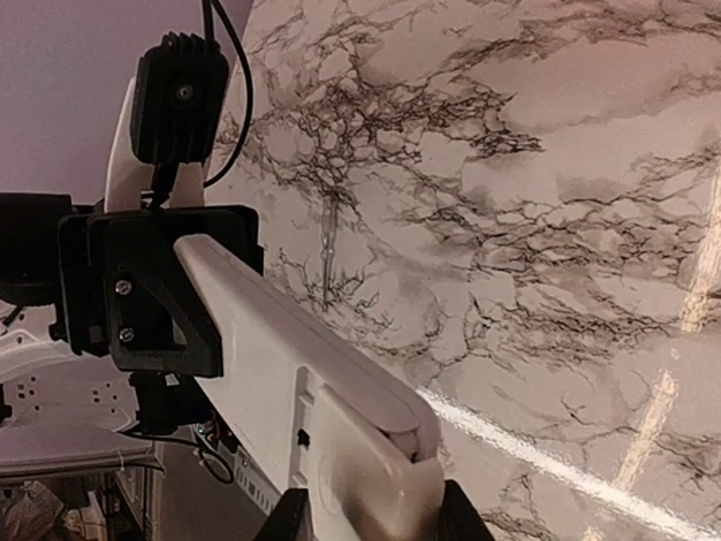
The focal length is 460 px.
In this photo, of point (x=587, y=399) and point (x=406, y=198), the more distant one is point (x=406, y=198).
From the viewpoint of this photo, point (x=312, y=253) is 20.6 in away.
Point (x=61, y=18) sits 21.3 in from the camera.
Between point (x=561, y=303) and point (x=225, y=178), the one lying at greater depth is point (x=225, y=178).
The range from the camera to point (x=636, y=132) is 11.2 in.
